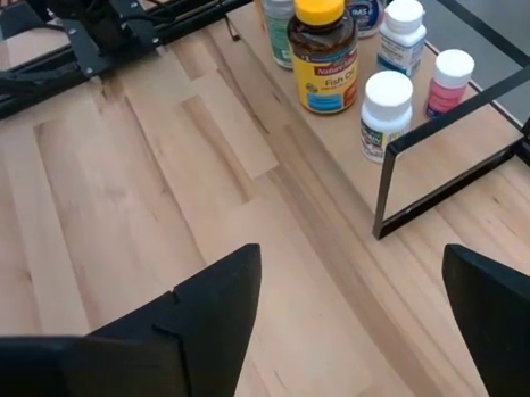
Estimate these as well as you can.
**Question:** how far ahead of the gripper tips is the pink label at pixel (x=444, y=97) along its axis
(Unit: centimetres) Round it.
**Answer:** Approximately 31 centimetres.

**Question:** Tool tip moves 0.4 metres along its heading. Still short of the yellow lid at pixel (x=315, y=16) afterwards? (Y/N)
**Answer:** N.

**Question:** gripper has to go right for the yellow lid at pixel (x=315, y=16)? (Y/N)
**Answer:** N.

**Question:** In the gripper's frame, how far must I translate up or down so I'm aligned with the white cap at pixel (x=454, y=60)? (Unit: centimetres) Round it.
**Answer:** Up by 5 centimetres.

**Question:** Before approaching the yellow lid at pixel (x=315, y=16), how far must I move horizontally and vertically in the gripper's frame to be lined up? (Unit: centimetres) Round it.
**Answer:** Left by 2 centimetres; up by 9 centimetres.

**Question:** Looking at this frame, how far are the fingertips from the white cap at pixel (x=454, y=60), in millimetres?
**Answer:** Approximately 330 millimetres.

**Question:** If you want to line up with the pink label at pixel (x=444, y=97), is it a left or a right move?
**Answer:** Right.

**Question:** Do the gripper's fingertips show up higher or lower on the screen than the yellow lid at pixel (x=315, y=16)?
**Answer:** Lower.

